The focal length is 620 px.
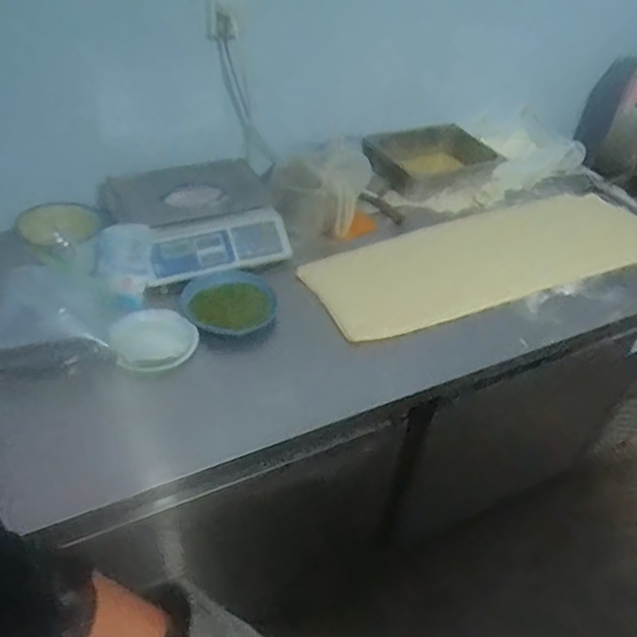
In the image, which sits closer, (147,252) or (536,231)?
(147,252)

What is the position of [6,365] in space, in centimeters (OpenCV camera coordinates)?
(-54.7, 8.3, 108.9)

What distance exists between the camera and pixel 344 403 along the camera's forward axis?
1144 mm

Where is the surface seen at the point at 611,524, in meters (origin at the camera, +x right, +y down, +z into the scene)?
(0.911, 0.640, 1.932)

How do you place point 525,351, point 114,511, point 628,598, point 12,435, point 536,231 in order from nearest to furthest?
1. point 114,511
2. point 12,435
3. point 525,351
4. point 536,231
5. point 628,598

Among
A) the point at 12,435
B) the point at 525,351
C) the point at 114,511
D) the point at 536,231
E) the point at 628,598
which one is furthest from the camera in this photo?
the point at 628,598

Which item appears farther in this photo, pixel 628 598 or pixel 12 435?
pixel 628 598

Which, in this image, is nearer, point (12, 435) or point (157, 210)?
point (12, 435)

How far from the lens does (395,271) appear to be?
4.745ft

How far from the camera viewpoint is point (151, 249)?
1.283 m

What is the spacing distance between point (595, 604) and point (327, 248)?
1386 mm

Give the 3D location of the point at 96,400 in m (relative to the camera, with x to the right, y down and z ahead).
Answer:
(-0.409, 0.151, 1.148)

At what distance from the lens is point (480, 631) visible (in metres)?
1.932

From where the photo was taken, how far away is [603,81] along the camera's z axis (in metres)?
2.077

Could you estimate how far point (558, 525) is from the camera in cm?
197.3

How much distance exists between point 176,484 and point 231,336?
1.057ft

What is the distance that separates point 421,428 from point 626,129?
127.3 centimetres

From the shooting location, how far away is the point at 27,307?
1.101 meters

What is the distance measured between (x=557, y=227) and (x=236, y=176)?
81.5 cm

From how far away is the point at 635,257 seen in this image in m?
1.540

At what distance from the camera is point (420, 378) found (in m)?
1.172

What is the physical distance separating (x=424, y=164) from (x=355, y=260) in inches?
16.95

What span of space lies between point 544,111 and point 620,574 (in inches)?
58.62
